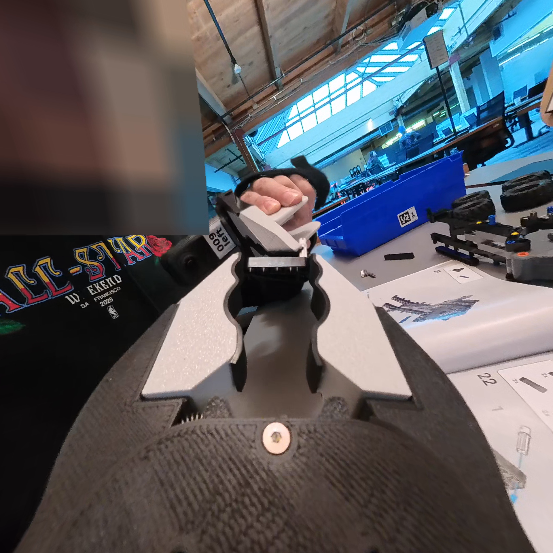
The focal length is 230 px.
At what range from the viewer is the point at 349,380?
0.065m

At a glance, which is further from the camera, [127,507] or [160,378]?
[160,378]

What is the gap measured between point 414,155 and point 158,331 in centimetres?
548.4

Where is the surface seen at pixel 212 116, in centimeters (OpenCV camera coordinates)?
(-125.1, -315.6, 456.9)

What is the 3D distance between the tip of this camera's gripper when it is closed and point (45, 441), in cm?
25.4

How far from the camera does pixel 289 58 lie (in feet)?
14.184

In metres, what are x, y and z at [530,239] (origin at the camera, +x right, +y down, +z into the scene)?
(0.223, -0.032, 0.204)

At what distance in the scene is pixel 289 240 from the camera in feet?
0.488

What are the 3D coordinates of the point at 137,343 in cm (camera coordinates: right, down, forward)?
(-4.5, 2.2, 7.6)

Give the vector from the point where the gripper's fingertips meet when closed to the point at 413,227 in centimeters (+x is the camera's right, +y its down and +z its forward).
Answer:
(29.5, -9.0, 34.9)

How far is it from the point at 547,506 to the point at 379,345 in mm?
101

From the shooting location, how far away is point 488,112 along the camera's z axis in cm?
297.7

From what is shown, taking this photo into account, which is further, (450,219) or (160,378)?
(450,219)

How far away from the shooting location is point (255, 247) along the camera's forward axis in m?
0.225

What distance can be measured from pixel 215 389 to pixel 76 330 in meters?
0.260

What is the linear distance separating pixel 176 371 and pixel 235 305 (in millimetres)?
42

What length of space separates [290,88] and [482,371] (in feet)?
19.322

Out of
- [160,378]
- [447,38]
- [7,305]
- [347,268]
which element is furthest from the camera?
[447,38]

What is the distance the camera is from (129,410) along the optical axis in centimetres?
5.8

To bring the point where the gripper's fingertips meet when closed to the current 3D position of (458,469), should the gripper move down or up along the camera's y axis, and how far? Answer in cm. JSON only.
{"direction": "down", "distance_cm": 5.5}

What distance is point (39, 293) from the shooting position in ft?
0.764

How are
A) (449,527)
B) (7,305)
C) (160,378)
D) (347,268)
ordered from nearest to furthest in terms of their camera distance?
(449,527) < (160,378) < (7,305) < (347,268)

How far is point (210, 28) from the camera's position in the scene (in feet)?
9.869

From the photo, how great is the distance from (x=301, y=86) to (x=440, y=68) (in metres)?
2.996

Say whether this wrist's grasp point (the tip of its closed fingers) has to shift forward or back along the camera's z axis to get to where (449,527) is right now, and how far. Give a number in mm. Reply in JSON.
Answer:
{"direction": "back", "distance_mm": 114}

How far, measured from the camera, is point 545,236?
0.199 meters
